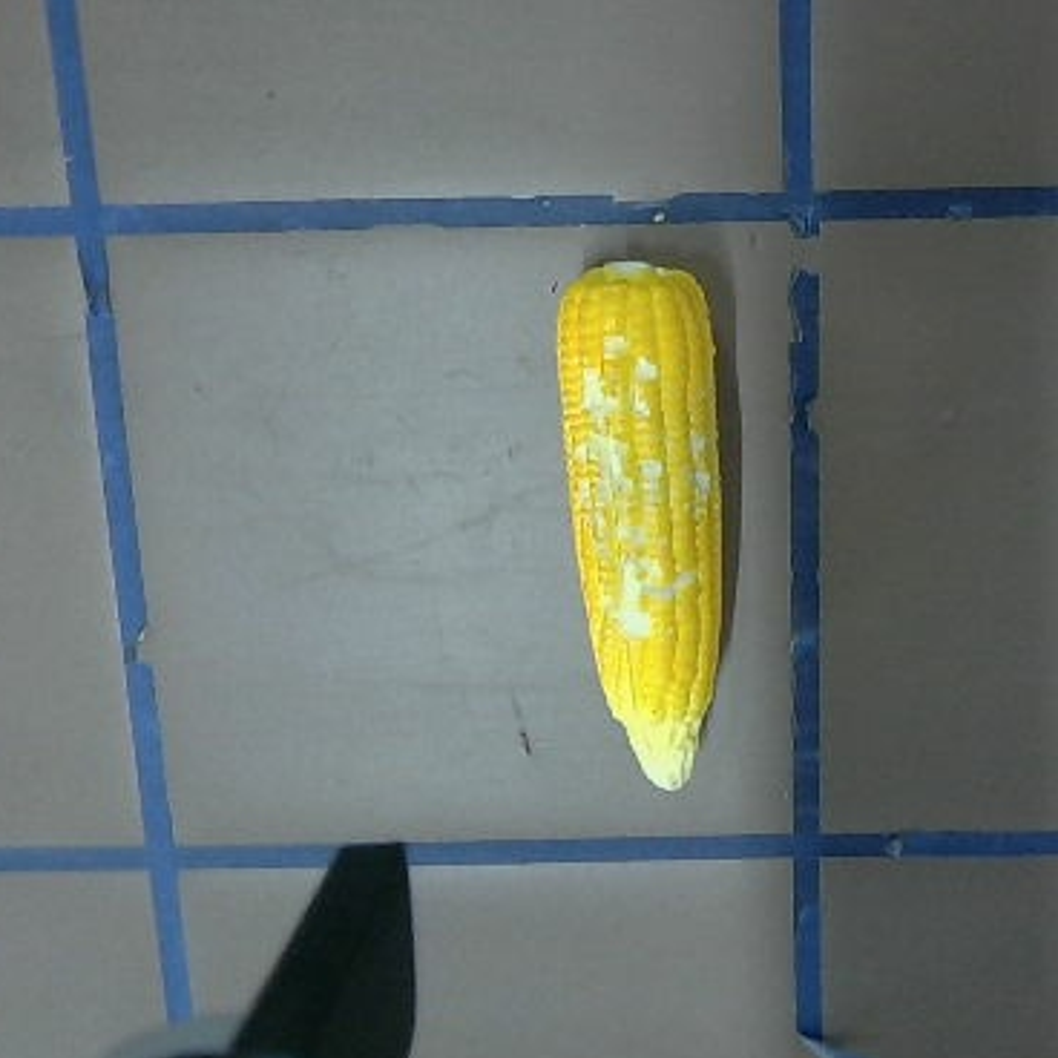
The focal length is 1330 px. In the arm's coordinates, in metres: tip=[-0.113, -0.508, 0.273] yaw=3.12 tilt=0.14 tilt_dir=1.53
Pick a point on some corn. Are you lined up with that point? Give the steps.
Corn: at (633, 343)
Where the gripper would land: (741, 350)
Offset right in the picture ≈ -0.034 m
Offset up in the picture ≈ 0.011 m
Picture right, in the arm's axes = (cos(yaw), sin(yaw)) = (cos(3.12), sin(3.12)) = (-1.000, 0.022)
Picture up, in the arm's axes = (-sin(yaw), cos(yaw)) = (-0.022, -1.000)
Move = offset right × picture right + offset up × picture up = -0.034 × (-1.000, 0.022) + 0.011 × (-0.022, -1.000) = (0.034, -0.012) m
New position = tip + move = (-0.113, -0.508) + (0.034, -0.012) = (-0.079, -0.520) m
Distance to move = √(0.034² + (-0.012)²) = 0.036 m
Lined up (within 0.02 m)? 0.036 ≥ 0.02, so no
